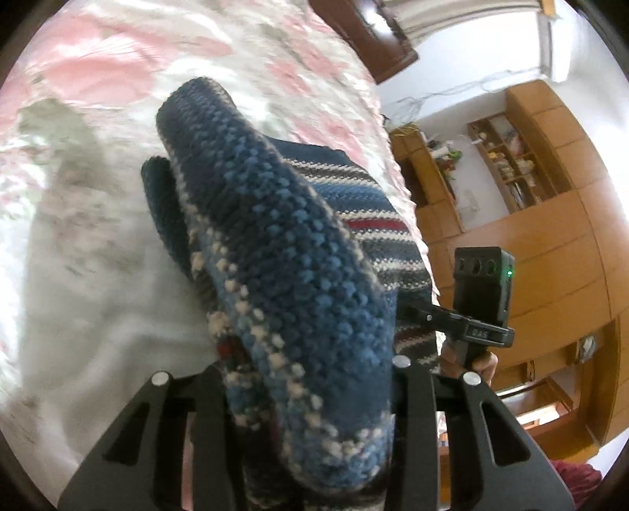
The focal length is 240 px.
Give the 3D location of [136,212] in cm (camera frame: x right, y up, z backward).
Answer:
(-11.2, 2.9, -11.8)

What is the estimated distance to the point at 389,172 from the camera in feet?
2.697

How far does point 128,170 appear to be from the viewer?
0.116 metres

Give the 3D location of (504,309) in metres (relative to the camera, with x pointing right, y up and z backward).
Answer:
(0.200, -0.055, -0.196)

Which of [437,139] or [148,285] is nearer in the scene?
[148,285]

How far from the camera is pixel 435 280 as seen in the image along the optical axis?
1.733 meters

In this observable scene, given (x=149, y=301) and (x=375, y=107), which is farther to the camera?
(x=375, y=107)

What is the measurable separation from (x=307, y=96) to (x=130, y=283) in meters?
0.545

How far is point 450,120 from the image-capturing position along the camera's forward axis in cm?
198.3

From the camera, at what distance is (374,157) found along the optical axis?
717 mm

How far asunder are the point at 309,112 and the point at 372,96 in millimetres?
1024

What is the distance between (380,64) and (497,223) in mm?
1483

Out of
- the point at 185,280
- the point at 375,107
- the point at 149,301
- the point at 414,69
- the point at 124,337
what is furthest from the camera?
the point at 414,69

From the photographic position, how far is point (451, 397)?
0.063m

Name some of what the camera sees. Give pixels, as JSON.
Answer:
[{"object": "striped knit garment", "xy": [291, 275]}, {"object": "pink floral bedspread", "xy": [98, 79]}]

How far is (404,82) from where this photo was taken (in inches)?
60.85

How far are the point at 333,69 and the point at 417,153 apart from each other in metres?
1.513

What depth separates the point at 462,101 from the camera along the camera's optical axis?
173.1 centimetres
